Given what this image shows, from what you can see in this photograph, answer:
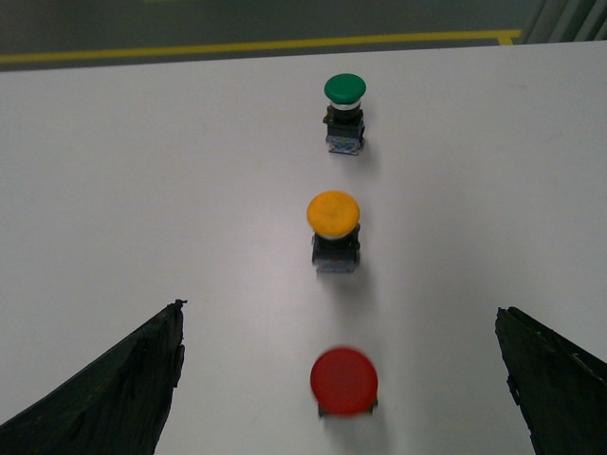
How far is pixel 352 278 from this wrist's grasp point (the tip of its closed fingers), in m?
0.224

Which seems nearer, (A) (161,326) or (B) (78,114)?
(A) (161,326)

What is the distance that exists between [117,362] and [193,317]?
25.5cm

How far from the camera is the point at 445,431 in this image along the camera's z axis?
25.8cm

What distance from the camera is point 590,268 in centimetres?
31.0

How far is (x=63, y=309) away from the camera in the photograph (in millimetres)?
334

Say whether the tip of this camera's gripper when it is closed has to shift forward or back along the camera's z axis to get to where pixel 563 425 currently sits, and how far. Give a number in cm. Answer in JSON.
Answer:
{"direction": "back", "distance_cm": 2.3}

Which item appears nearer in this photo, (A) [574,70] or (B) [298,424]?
(B) [298,424]

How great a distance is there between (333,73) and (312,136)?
0.356 feet

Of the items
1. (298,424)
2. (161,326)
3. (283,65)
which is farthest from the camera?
(283,65)

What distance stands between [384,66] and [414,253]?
0.258 metres

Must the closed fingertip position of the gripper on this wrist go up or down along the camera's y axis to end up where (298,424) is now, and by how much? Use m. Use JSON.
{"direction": "down", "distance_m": 0.115}

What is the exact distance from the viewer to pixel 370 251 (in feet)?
1.092

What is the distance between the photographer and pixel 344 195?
273mm

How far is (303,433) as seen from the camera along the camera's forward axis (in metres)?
0.265

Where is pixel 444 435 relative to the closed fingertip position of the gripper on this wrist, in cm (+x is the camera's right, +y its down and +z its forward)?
(8.8, 11.8, 15.7)

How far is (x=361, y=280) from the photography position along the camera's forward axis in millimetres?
320

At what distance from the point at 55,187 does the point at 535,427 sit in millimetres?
470

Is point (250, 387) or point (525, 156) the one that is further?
point (525, 156)

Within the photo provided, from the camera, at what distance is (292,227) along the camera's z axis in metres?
0.352

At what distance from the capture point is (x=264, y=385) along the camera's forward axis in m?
0.284

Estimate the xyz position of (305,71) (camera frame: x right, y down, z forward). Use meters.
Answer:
(0.002, -0.200, 0.469)

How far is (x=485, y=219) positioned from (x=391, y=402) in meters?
0.182

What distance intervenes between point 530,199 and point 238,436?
32.2cm

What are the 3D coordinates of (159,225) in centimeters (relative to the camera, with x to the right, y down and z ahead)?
(-14.2, -0.7, 37.0)

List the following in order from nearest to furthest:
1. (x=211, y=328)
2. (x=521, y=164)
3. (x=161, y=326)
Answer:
(x=161, y=326), (x=211, y=328), (x=521, y=164)

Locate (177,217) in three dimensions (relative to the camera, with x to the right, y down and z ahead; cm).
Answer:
(-12.5, -1.4, 37.2)
